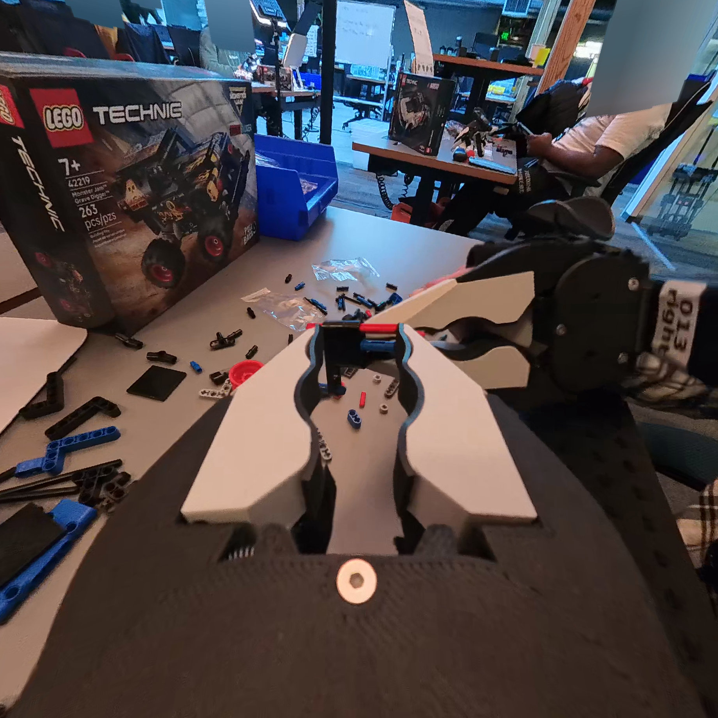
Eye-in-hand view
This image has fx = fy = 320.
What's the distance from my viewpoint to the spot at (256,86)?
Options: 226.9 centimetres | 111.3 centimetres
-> 226.9 centimetres
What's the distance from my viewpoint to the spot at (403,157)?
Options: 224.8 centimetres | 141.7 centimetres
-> 141.7 centimetres
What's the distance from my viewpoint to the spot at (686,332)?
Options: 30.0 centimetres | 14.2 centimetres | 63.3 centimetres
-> 14.2 centimetres
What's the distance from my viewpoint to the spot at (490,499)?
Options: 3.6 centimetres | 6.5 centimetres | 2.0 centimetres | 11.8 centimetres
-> 6.5 centimetres
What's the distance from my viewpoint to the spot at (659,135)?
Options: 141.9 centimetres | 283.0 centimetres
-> 141.9 centimetres
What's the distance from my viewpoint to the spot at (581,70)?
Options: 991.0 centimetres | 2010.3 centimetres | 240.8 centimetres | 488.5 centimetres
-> 488.5 centimetres
